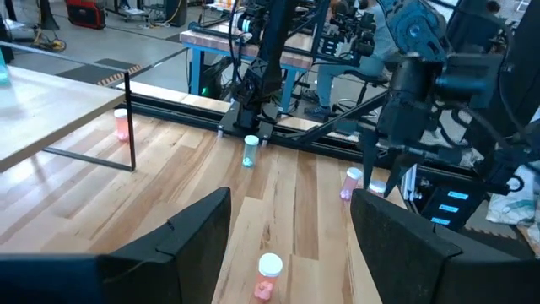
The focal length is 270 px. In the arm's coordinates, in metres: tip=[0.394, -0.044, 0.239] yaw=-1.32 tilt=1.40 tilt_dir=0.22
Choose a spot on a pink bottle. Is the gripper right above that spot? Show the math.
Pink bottle: pixel (267, 275)
Where the gripper would land: below the image
Gap right in the image: about 0.018 m
Gap up in the image: about 0.108 m
Image right, in the arm's axes = (cos(yaw), sin(yaw)) = (cos(-1.32), sin(-1.32)) = (0.248, -0.969)
Image up, in the arm's axes = (-sin(yaw), cos(yaw)) = (0.969, 0.248)
Move = gap right * image right + gap up * image up = 0.018 * (0.248, -0.969) + 0.108 * (0.969, 0.248) = (0.109, 0.009) m
Goal = tip + move = (0.394, -0.044) + (0.109, 0.009) = (0.503, -0.035) m
Distance to move = sqrt(0.109^2 + 0.009^2) = 0.109 m
Lined up (within 0.02 m)? 0.109 >= 0.02, so no
